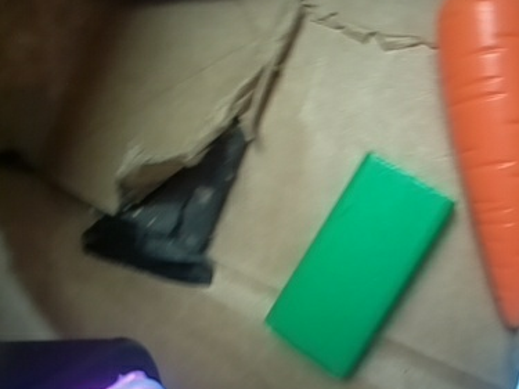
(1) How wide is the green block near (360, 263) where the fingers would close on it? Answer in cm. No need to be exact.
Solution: 3 cm
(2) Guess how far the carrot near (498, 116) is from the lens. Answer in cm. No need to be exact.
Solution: 11 cm
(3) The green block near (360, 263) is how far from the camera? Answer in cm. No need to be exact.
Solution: 13 cm
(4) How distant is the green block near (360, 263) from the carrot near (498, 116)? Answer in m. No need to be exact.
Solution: 0.05 m
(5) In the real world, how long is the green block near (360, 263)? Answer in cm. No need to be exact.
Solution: 6 cm
